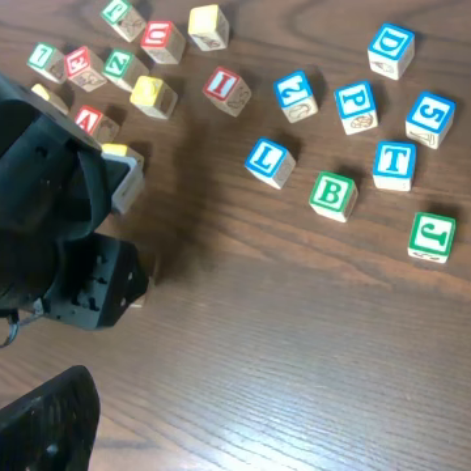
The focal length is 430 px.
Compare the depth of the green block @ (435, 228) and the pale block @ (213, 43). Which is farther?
The pale block.

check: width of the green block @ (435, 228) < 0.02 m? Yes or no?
No.

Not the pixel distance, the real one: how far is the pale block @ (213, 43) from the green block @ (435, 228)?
0.294 m.

